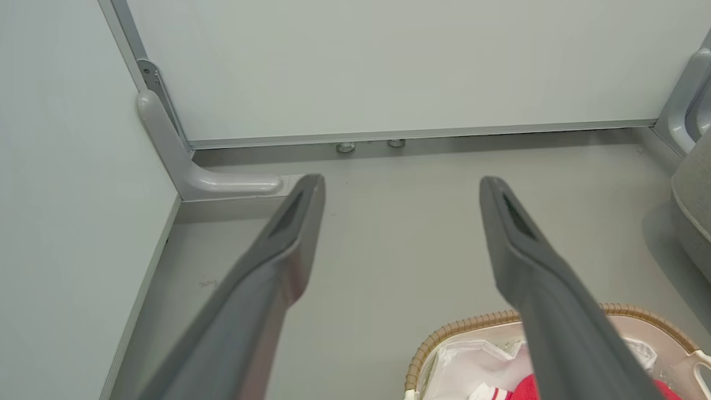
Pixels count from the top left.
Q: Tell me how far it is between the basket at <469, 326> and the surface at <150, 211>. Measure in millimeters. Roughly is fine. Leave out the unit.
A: 422
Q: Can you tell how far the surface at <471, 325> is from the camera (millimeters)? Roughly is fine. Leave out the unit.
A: 383
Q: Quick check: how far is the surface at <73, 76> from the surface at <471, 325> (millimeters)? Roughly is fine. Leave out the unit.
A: 458
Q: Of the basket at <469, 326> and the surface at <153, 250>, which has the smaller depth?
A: basket at <469, 326>
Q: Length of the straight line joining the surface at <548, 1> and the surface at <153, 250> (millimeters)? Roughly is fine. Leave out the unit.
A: 677
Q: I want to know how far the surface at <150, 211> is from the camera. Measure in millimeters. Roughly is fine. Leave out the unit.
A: 529
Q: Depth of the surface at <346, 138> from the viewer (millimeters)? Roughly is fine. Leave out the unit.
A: 723
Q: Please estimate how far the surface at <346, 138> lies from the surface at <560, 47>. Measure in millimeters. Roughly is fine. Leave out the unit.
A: 407
